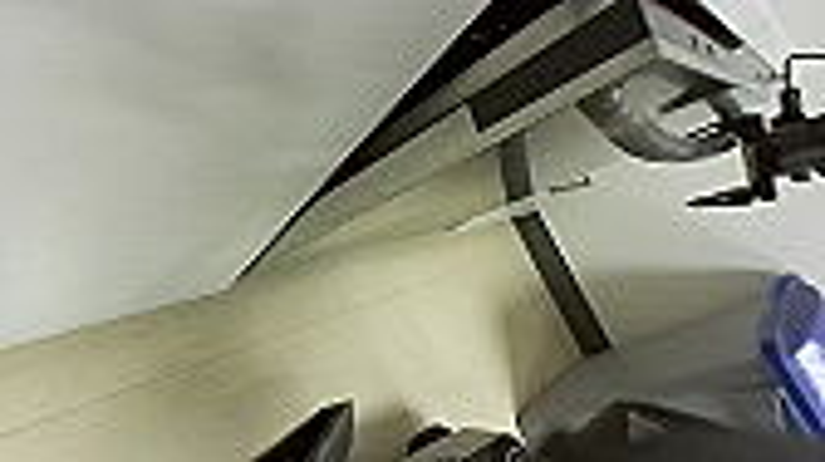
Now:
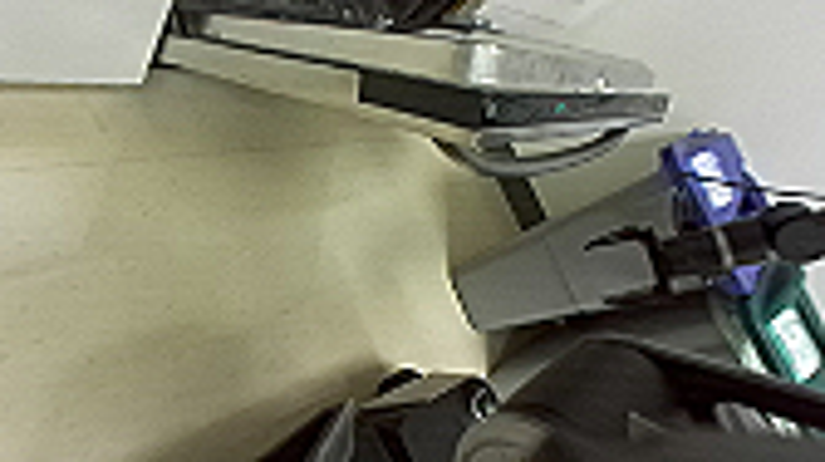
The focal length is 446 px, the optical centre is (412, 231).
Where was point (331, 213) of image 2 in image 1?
[362, 267]
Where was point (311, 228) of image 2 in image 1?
[343, 282]
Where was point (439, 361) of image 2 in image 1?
[472, 418]
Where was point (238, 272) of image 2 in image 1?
[274, 327]
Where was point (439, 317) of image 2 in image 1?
[470, 369]
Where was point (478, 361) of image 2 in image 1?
[511, 415]
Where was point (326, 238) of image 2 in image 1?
[357, 291]
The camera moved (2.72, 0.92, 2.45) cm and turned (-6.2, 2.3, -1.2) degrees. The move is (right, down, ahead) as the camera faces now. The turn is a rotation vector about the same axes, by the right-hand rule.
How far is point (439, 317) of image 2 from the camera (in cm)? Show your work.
In image 1: (470, 369)
Lens distortion: small
Without the rotation = (470, 369) rotated by (6.2, -2.3, 1.2) degrees = (448, 318)
Shift in x = 448 − 439 = 9 px, too small to triangulate
Depth ≈ 121.7 cm
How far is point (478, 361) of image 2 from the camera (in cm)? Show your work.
In image 1: (511, 415)
Lens distortion: small
Without the rotation = (511, 415) rotated by (6.2, -2.3, 1.2) degrees = (486, 361)
Shift in x = 486 − 478 = 8 px, too small to triangulate
Depth ≈ 125.6 cm
